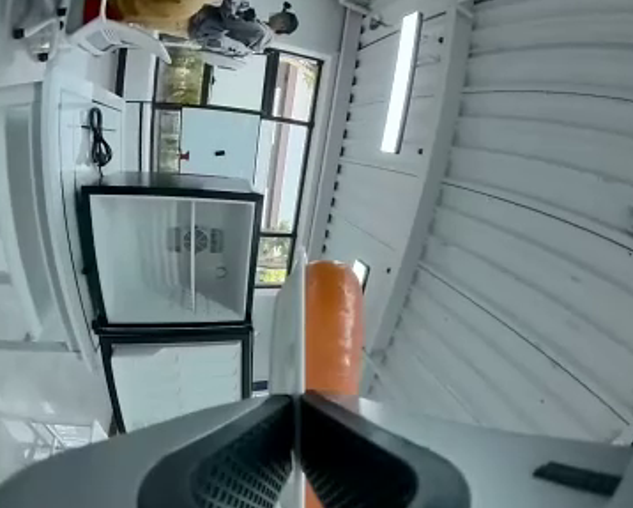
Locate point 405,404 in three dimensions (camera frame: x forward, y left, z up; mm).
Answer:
(2466, -935, -1523)

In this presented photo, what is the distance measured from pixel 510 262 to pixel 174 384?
205.1cm

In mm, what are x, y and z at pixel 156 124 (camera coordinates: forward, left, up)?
(2904, 2018, 1689)

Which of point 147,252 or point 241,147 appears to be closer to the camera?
point 147,252

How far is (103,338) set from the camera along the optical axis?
2.005 feet

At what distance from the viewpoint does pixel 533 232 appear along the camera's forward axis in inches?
59.61

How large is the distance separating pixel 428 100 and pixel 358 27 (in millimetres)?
1931

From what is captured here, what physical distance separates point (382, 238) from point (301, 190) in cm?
166.0

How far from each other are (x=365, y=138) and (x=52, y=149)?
3.331 m

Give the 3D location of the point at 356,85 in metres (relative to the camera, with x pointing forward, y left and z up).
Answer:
(3.420, -0.587, 2.349)

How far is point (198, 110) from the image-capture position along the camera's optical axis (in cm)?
301.6

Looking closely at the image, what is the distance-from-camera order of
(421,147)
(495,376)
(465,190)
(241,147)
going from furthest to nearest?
(241,147)
(421,147)
(465,190)
(495,376)

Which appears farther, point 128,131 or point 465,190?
point 128,131

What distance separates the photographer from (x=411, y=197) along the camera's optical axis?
2.572m

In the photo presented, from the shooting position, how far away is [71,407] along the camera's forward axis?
1415mm

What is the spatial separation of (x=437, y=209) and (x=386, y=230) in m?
0.736

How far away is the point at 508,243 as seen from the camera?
5.516 feet

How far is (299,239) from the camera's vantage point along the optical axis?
4325mm

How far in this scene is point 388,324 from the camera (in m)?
2.593

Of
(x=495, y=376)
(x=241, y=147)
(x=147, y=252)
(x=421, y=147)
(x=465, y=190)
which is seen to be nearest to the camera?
(x=147, y=252)

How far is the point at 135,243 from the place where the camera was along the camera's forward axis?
76.1cm

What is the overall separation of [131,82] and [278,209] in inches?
105.26

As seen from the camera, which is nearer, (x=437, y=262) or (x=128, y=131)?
(x=437, y=262)
